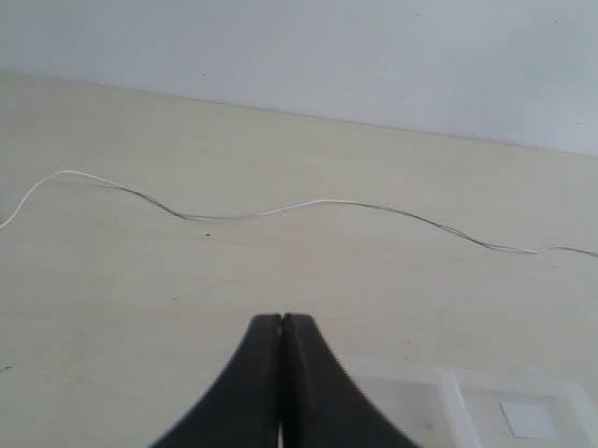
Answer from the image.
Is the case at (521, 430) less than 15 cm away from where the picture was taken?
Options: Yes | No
No
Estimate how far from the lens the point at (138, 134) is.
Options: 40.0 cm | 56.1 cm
56.1 cm
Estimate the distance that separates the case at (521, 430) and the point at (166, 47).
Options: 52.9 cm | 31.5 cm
52.9 cm
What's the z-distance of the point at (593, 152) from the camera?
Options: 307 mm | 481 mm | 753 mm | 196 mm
753 mm
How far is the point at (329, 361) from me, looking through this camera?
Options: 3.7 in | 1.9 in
3.7 in
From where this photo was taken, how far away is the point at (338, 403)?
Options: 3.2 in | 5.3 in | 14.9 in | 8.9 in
3.2 in
